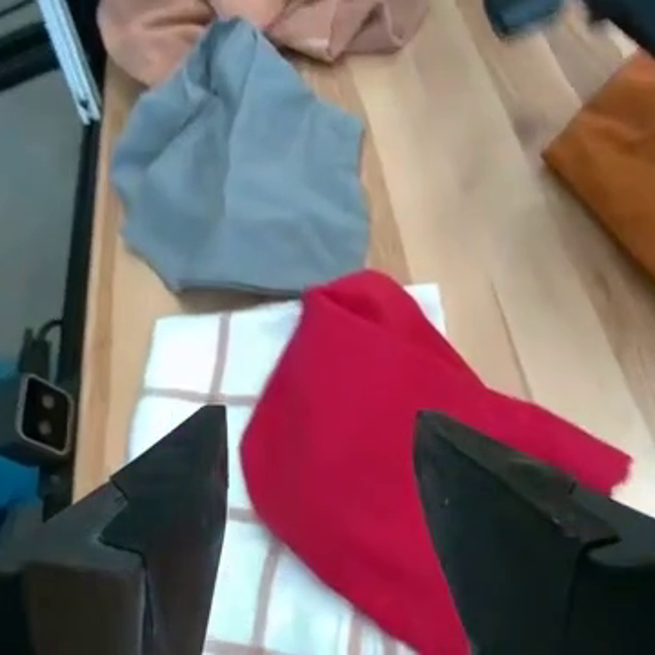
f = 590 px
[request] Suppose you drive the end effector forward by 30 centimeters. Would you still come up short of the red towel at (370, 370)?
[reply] No
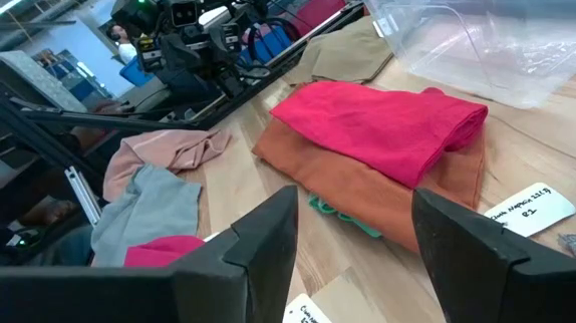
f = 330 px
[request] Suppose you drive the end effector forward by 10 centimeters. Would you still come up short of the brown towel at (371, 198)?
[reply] Yes
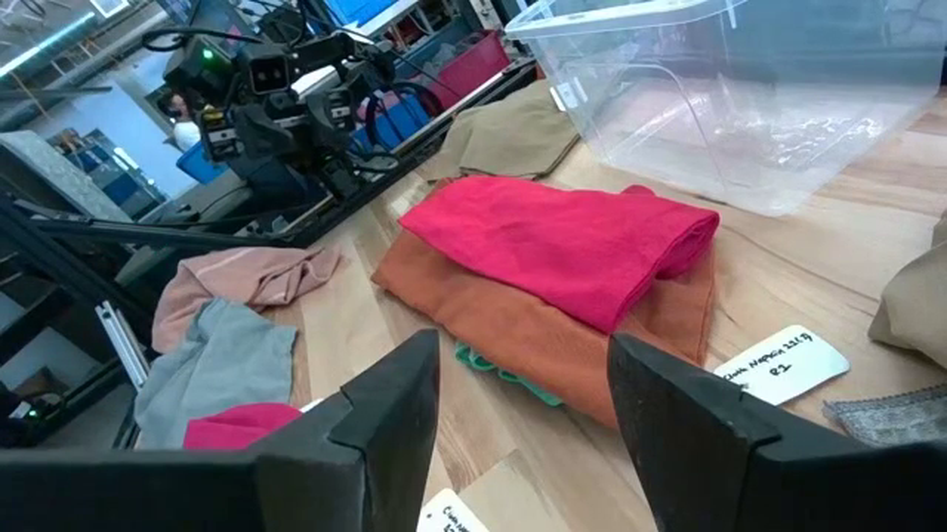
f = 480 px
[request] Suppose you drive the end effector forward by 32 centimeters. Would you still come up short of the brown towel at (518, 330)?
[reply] No
